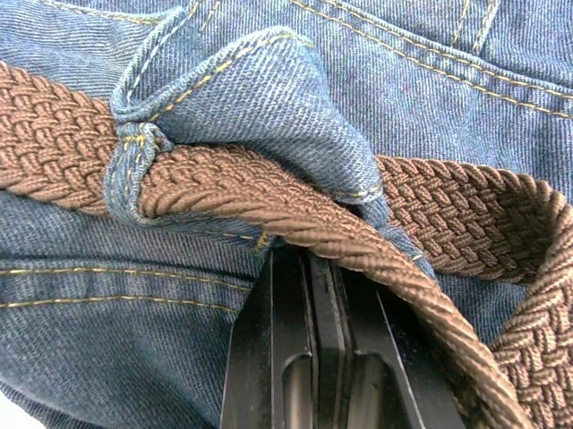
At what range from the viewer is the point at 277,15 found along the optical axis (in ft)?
0.351

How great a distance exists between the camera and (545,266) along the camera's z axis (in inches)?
2.72

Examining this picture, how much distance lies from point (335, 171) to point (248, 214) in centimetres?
2.0

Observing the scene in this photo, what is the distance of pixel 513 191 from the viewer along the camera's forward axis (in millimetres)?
86

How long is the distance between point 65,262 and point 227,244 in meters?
0.037

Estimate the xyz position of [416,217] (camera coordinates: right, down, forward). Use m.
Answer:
(0.032, 0.002, 0.088)

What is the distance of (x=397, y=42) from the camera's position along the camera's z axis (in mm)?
110

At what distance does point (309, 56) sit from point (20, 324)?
0.083 meters

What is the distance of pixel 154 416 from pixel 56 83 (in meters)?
0.081

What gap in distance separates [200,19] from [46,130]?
0.054m

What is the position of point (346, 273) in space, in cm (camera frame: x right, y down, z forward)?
(1.1, 1.2, 6.8)

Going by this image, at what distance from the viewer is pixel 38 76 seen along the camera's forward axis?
82mm

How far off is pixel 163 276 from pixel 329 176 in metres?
0.048

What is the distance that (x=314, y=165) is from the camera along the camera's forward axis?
6.9 centimetres

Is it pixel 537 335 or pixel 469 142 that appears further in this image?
pixel 469 142

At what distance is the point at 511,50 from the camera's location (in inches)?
4.33

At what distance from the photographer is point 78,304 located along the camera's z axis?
0.080 meters

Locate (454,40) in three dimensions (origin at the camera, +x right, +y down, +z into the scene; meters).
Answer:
(0.052, -0.053, 0.109)

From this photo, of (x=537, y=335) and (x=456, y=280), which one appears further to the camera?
(x=456, y=280)

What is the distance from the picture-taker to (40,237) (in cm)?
7.8

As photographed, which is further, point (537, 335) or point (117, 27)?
point (117, 27)
